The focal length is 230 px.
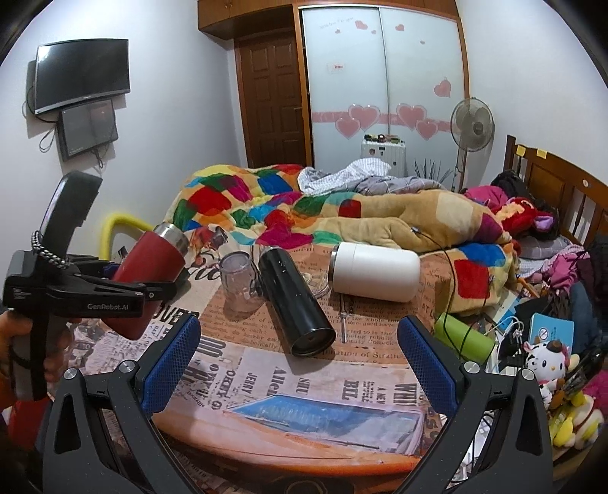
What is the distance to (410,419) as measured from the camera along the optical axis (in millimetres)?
203

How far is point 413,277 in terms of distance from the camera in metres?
0.31

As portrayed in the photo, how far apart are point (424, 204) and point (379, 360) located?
0.52 m

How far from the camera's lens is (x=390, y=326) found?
1.061 feet

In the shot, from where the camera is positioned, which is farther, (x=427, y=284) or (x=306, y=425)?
(x=427, y=284)

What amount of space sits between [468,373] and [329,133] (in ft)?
7.28

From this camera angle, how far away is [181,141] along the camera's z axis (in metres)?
1.73

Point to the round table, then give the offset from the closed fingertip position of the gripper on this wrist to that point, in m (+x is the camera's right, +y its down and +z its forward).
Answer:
(304, 384), offset (0.009, 0.135, 0.140)

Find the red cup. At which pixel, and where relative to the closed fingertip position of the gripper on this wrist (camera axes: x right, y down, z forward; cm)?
(152, 266), offset (-14.0, -2.2, 6.7)

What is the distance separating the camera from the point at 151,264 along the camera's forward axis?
0.20 m

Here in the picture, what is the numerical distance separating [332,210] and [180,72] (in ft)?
6.50

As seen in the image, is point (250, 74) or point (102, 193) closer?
point (102, 193)

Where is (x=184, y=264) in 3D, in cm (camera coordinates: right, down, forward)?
(-11.9, 1.4, 23.1)

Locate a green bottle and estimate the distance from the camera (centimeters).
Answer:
[462, 338], 39.3 centimeters

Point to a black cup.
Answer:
(295, 300)

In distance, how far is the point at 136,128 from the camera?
120.2cm

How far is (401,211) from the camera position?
0.68 metres

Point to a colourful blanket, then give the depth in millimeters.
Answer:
(304,213), 852 millimeters

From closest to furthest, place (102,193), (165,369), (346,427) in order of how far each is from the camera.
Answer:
(165,369) < (346,427) < (102,193)

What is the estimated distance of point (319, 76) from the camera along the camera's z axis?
167.1 centimetres

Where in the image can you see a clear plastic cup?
(239, 281)

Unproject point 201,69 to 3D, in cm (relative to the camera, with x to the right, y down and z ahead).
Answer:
(-97.8, -187.5, 173.6)

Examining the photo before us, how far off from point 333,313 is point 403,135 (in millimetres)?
2034
